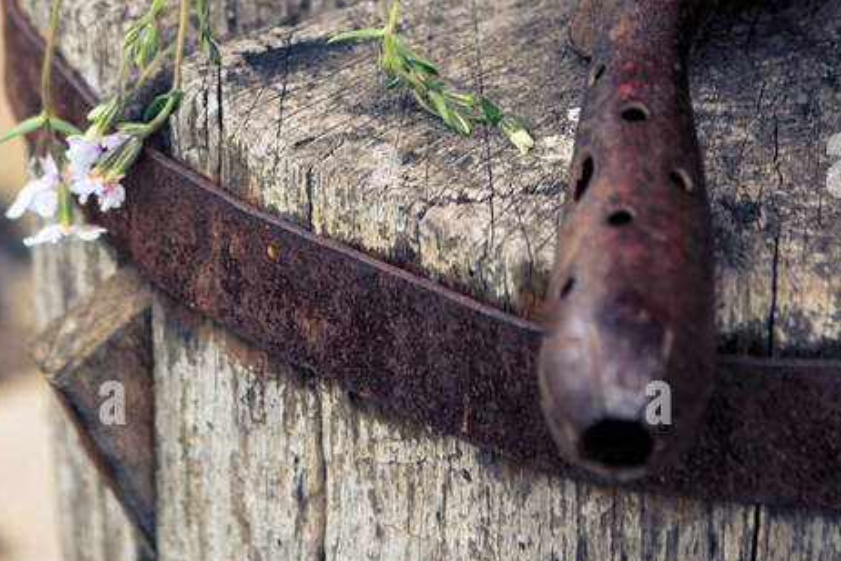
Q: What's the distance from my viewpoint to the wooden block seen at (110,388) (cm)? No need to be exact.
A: It's roughly 94 cm from the lens.
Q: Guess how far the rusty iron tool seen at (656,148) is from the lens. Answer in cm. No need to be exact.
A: Somewhere near 82 cm.
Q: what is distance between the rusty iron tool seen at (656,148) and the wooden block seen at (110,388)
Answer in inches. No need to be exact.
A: It's about 7 in.
